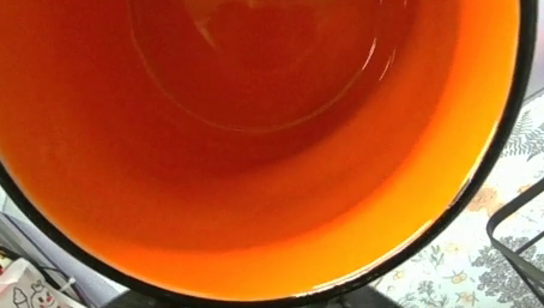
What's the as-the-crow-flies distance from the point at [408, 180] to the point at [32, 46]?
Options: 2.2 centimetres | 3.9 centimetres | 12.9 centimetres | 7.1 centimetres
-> 7.1 centimetres
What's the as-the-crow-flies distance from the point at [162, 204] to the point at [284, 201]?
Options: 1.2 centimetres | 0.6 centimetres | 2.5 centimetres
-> 2.5 centimetres
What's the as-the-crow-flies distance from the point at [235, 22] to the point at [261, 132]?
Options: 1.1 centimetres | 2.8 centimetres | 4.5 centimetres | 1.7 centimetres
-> 2.8 centimetres
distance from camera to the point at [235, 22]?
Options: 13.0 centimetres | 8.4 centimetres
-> 13.0 centimetres
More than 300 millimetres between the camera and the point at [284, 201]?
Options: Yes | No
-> No
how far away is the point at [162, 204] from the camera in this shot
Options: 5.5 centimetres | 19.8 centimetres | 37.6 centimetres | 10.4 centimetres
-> 10.4 centimetres
